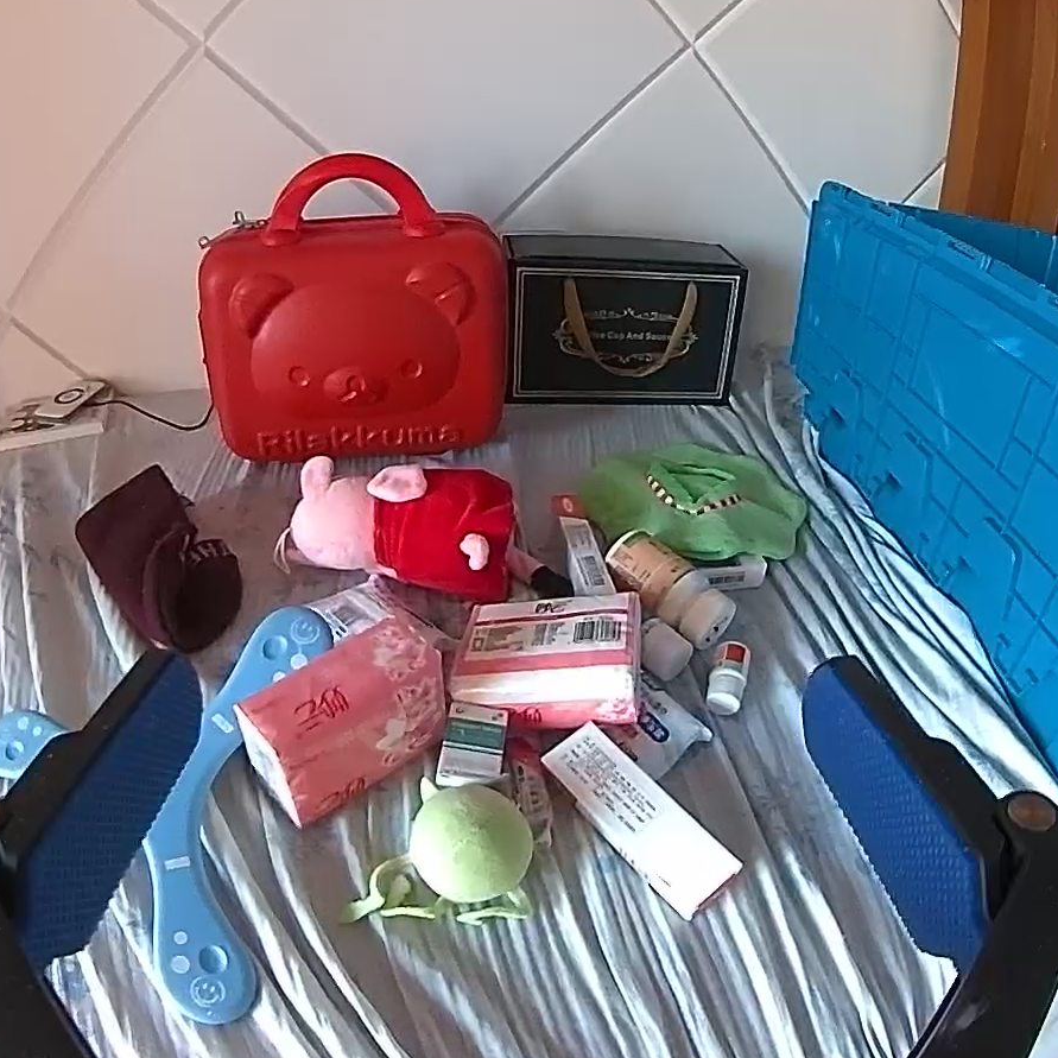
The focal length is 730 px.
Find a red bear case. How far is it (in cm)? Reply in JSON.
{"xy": [352, 346], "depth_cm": 64.7}
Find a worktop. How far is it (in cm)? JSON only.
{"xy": [619, 1008], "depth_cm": 29.0}
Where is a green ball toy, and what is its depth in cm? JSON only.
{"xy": [470, 844], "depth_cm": 34.1}
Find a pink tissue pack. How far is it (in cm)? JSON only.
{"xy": [342, 718], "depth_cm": 36.8}
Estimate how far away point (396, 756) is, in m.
0.411
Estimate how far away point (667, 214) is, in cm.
91.4
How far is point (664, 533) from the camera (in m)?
0.594
